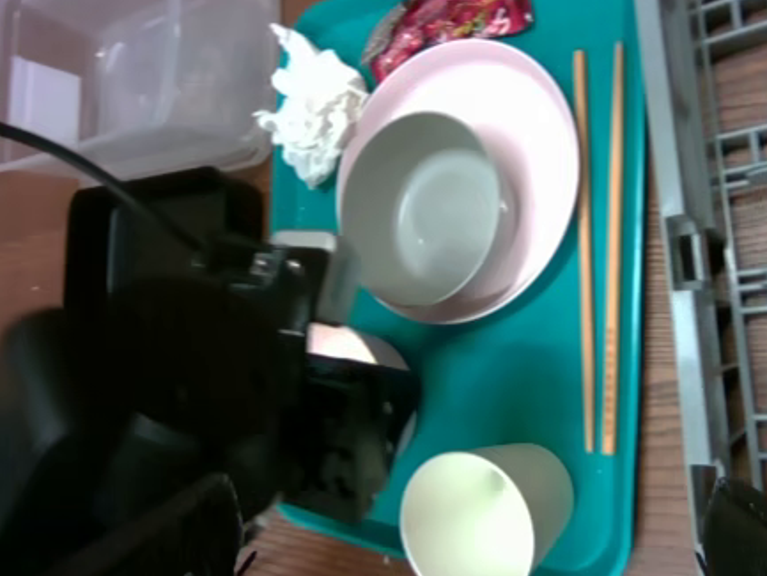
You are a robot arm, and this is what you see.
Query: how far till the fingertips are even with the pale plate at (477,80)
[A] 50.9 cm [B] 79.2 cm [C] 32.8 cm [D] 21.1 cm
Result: [C] 32.8 cm
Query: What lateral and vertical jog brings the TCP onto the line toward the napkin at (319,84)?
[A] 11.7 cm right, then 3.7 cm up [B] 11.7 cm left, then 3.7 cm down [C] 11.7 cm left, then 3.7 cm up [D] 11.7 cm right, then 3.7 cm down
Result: [C] 11.7 cm left, then 3.7 cm up
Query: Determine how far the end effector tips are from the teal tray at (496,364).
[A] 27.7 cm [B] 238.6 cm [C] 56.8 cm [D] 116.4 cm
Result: [A] 27.7 cm
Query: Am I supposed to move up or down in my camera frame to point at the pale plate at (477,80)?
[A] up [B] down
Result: [A] up
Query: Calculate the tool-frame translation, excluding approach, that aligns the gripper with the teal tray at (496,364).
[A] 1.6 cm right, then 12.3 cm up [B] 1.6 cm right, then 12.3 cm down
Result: [B] 1.6 cm right, then 12.3 cm down
